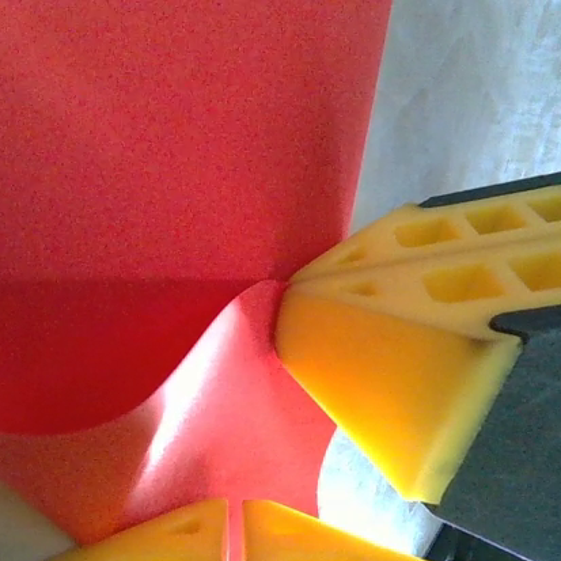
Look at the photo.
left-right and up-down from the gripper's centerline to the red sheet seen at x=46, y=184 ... Left by 0.019 m / up by 0.061 m
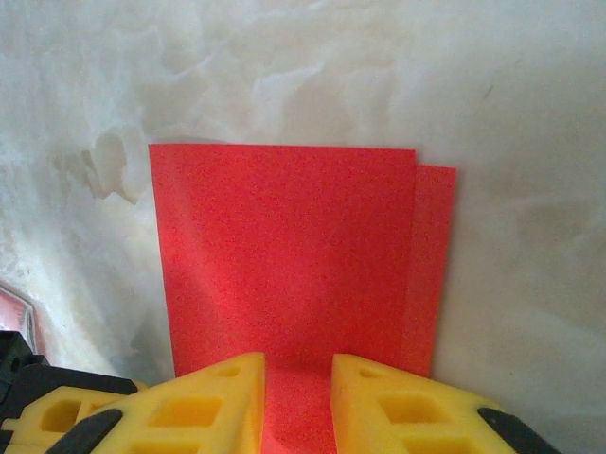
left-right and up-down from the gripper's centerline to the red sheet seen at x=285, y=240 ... Left by 0.005 m / up by 0.030 m
